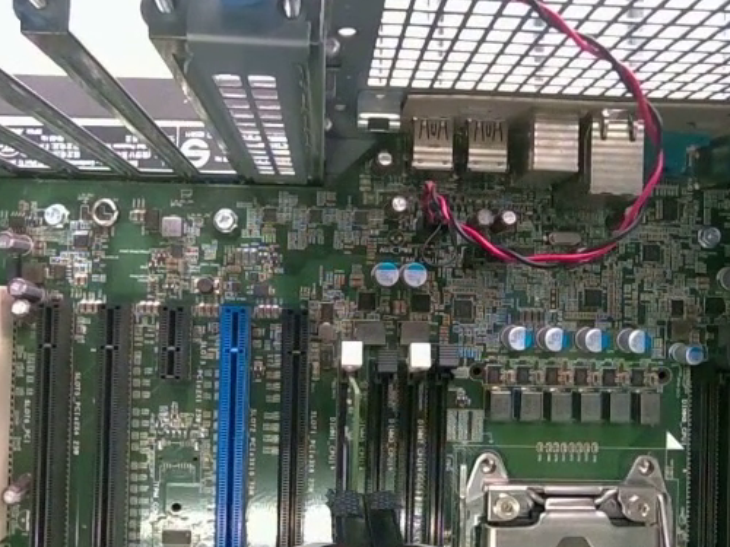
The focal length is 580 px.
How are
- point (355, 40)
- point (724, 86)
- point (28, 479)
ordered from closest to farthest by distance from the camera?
point (355, 40), point (724, 86), point (28, 479)

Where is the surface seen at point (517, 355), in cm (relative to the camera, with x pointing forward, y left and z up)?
(20.4, -5.3, -2.9)

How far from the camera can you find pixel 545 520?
0.637ft

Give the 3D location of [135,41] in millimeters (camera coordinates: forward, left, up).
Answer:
(98, 40, 40)

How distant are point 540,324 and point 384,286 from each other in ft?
0.186

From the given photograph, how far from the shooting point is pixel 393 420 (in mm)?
198

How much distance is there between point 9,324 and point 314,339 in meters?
0.104

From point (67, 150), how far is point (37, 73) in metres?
0.060

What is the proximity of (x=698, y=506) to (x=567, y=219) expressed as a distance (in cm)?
11.1

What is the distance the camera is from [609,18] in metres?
0.126

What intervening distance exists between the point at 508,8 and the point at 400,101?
56mm

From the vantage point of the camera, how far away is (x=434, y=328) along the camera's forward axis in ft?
0.663

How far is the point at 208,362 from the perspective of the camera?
0.196 metres

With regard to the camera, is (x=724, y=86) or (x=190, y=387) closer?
(x=724, y=86)

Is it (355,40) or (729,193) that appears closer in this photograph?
(355,40)

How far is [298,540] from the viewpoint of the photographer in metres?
0.192

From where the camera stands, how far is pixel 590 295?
0.207 m

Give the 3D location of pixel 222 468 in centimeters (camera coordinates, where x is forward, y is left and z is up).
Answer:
(18.8, 4.8, -6.6)

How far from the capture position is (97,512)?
0.186 m

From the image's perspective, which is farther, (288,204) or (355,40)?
(288,204)

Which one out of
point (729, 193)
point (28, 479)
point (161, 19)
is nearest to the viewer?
point (161, 19)

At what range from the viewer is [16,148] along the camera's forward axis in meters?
0.162

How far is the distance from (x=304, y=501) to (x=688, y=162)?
180 mm
